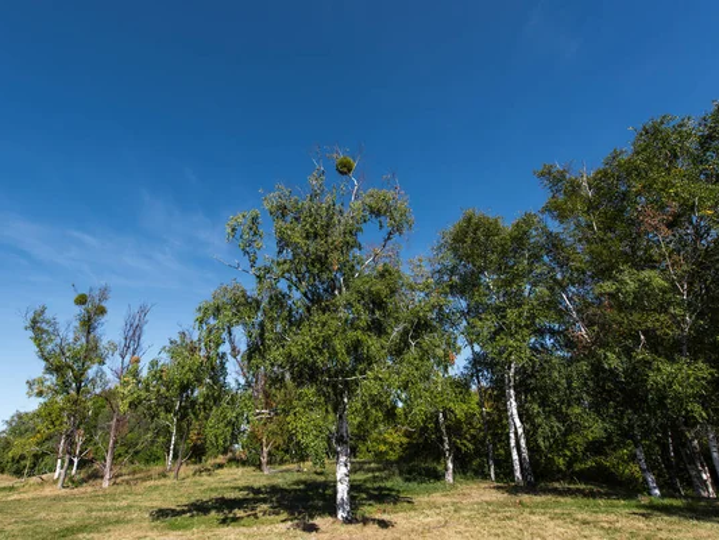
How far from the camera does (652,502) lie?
16084 mm

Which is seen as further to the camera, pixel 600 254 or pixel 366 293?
pixel 600 254

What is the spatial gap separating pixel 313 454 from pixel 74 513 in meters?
14.0

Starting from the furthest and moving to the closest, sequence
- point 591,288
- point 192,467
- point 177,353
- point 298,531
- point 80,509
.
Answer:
point 192,467 > point 591,288 > point 80,509 > point 177,353 > point 298,531

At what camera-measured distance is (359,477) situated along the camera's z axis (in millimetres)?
28664

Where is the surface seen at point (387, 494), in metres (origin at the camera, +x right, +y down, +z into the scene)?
(1.51, 12.34, 19.96)

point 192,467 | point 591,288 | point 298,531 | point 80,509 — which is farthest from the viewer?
point 192,467

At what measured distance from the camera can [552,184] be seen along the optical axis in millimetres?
24350

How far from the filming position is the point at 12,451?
1221 inches

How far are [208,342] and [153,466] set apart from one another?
42.8 meters

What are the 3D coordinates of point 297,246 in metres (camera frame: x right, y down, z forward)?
(-2.82, -1.06, 16.17)

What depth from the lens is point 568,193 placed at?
23763 mm

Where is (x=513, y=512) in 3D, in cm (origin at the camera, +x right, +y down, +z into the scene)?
(602, 955, 1448)

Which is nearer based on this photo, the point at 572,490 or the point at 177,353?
the point at 177,353

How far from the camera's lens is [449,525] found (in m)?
12.6

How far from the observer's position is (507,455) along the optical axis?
28451mm

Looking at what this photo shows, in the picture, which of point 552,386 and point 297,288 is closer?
point 297,288

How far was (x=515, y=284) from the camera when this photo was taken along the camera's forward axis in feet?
73.0

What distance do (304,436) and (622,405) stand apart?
15464mm

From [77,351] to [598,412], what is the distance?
36.8 meters

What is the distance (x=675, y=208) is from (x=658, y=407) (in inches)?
344

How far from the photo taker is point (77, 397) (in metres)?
29.2

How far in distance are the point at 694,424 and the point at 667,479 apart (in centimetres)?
912
